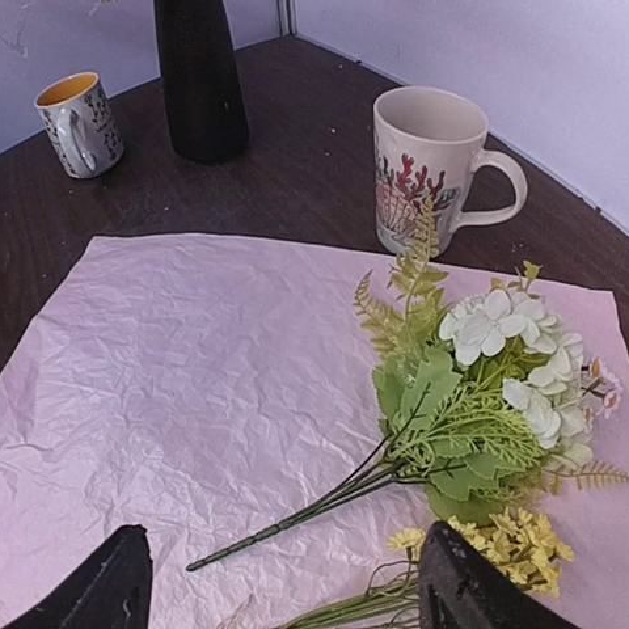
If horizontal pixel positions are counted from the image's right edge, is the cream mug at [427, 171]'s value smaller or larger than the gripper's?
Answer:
smaller
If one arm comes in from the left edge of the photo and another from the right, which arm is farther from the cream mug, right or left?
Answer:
left
